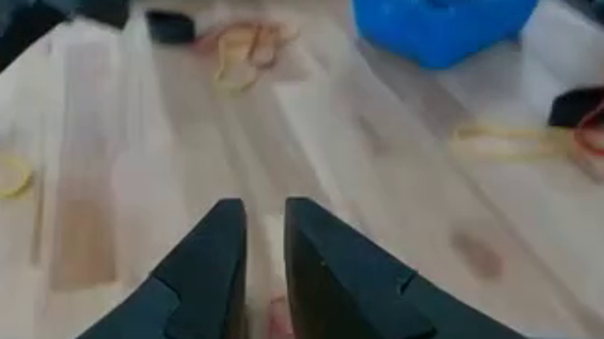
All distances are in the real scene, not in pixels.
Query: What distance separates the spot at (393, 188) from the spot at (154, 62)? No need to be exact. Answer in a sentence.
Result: The 3D distance between the spot at (393, 188) and the spot at (154, 62) comes to 24 cm.
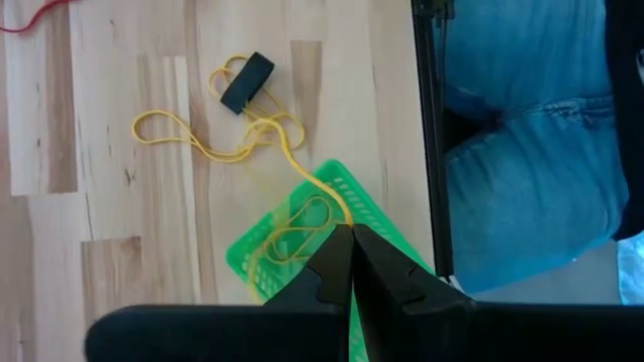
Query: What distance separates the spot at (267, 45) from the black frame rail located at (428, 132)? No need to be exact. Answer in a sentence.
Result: The 3D distance between the spot at (267, 45) and the black frame rail located at (428, 132) comes to 18 cm.
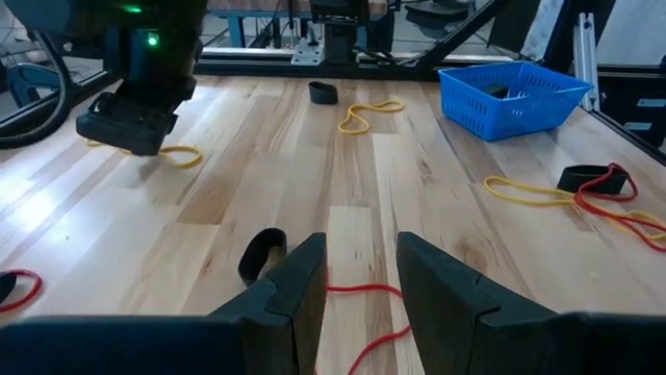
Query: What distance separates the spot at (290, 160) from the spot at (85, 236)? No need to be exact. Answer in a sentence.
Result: The 3D distance between the spot at (290, 160) and the spot at (85, 236) comes to 19 cm.
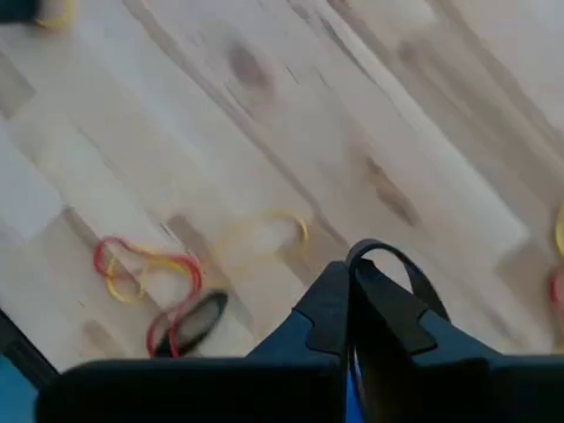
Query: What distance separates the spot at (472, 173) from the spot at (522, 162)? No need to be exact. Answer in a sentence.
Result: The 3D distance between the spot at (472, 173) and the spot at (522, 162) comes to 3 cm.
